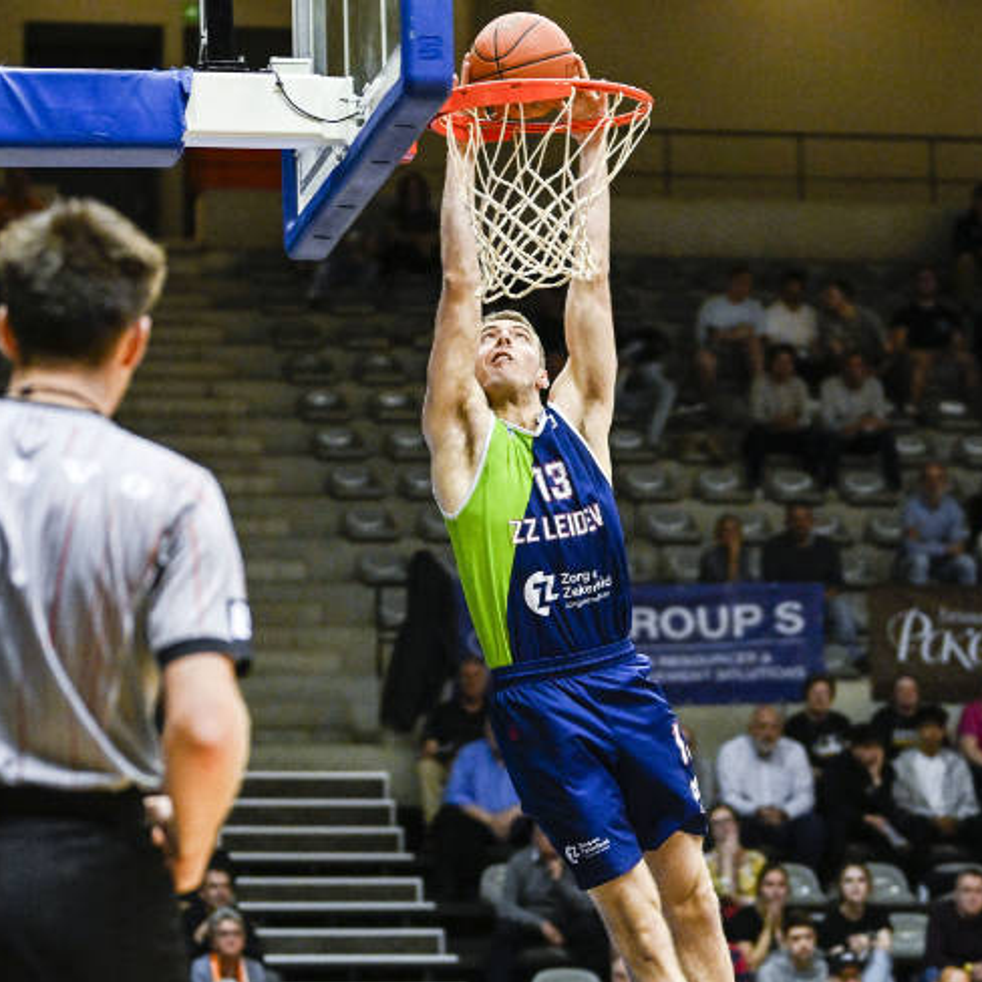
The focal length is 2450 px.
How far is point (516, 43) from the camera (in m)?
7.41
